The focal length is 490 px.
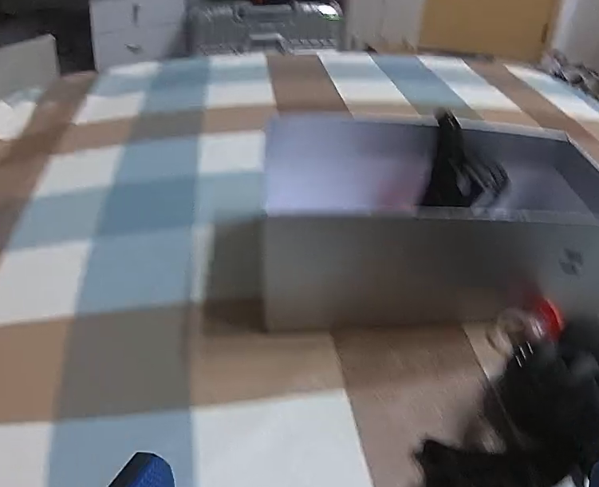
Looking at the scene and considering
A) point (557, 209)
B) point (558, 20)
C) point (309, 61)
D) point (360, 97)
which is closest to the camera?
point (557, 209)

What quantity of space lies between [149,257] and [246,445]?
0.424 feet

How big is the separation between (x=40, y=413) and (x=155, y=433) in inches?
2.23

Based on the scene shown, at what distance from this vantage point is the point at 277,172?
0.898 feet

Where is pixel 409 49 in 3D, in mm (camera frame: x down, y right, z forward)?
(-702, 362, 1625)

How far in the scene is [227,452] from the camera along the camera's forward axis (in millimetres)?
172

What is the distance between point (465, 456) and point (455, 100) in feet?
1.312

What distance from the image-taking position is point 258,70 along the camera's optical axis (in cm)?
51.9

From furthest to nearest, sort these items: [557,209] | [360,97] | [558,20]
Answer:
[558,20], [360,97], [557,209]

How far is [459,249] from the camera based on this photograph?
0.194m

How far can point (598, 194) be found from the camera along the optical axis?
233 mm

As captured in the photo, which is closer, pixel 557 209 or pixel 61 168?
pixel 557 209

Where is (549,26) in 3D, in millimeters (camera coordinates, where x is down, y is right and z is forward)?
(-1183, 1224, 2140)

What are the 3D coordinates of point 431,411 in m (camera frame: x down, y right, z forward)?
(0.068, 0.053, 0.186)

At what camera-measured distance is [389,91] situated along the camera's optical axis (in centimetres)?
47.8

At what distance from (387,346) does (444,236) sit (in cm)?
5.8

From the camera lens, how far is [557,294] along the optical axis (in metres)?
0.213

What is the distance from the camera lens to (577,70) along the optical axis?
1.833 metres

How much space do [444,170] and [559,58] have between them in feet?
7.453

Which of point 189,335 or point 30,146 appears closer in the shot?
point 189,335

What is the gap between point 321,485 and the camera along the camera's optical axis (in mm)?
160

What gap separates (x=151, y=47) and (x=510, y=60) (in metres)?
1.745

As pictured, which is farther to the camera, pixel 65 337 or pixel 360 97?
pixel 360 97
